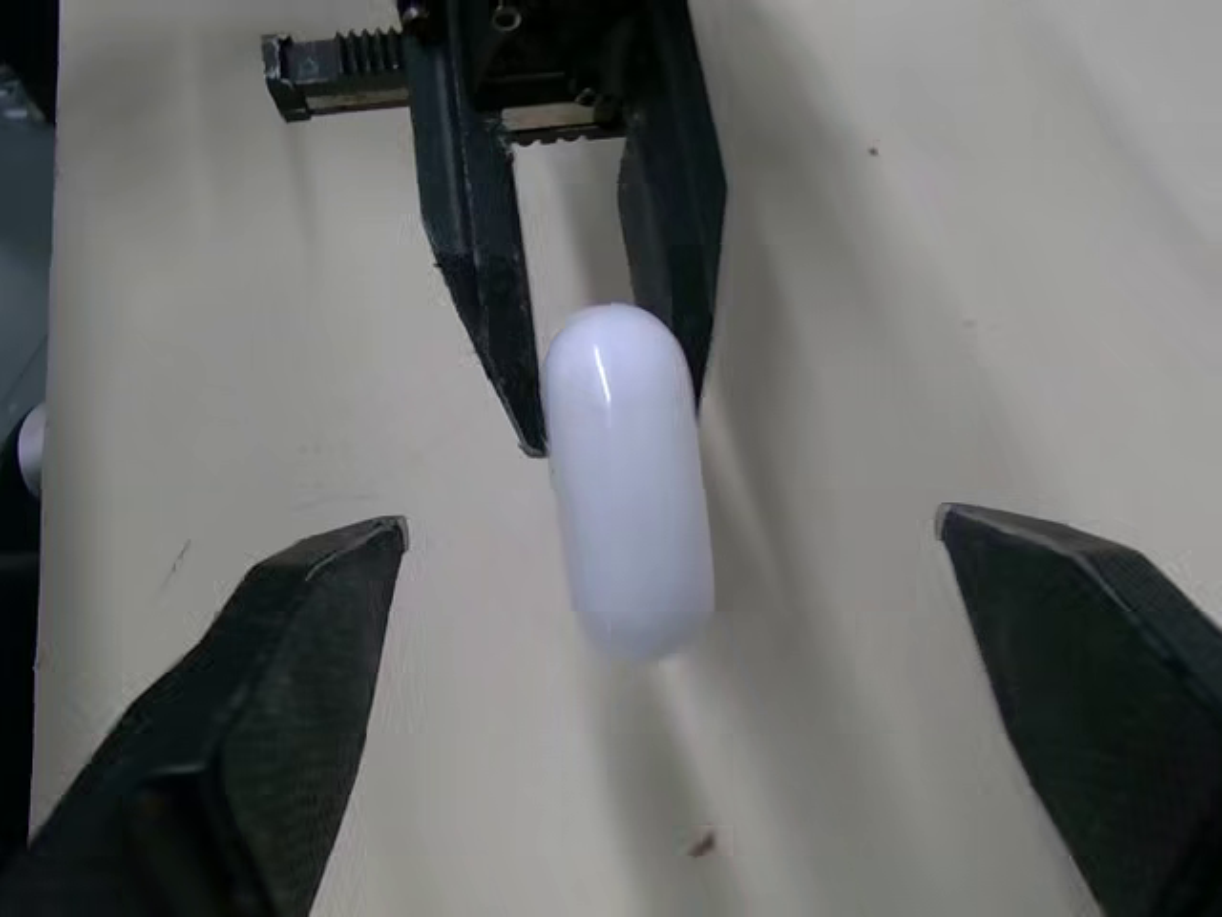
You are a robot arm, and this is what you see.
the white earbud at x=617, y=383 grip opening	1.9 centimeters
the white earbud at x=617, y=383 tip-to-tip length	4.6 centimeters
